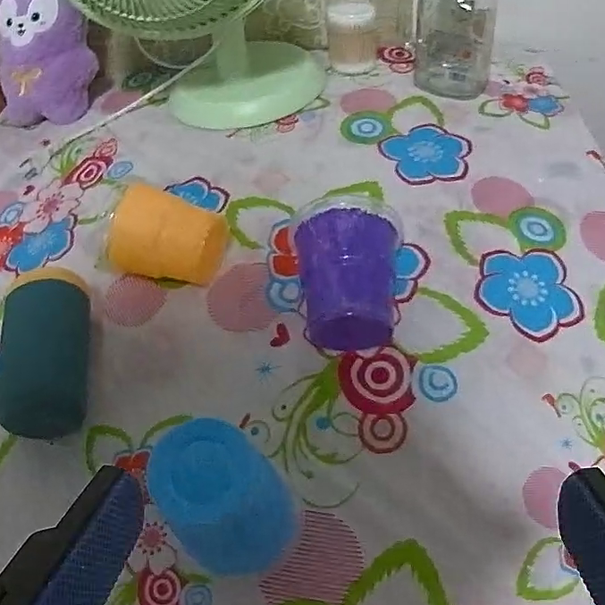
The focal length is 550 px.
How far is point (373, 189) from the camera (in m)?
0.455
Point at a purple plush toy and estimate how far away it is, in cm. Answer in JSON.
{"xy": [43, 59], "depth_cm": 49.7}
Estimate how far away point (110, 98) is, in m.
0.584
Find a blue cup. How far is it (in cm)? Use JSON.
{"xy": [227, 502], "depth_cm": 22.3}
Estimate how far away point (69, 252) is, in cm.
42.8
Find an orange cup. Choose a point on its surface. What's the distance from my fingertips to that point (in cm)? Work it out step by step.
Where the fingertips would meet: at (354, 473), depth ~ 12.9 cm
Orange cup: at (157, 237), depth ~ 36.0 cm
Forward = object depth - fingertip depth = 36.0 - 12.9 = 23.1 cm
Right of the fingertips ~ -13.4 cm
Down from the fingertips ~ -9.5 cm
Total distance = sqrt(forward**2 + right**2 + down**2) = sqrt(23.1**2 + (-13.4)**2 + (-9.5)**2) = 28.3 cm
